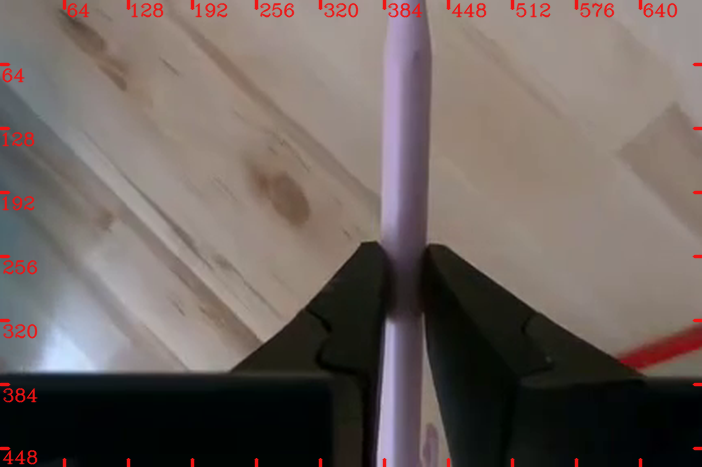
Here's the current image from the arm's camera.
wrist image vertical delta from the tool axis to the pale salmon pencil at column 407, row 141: up by 1 inch
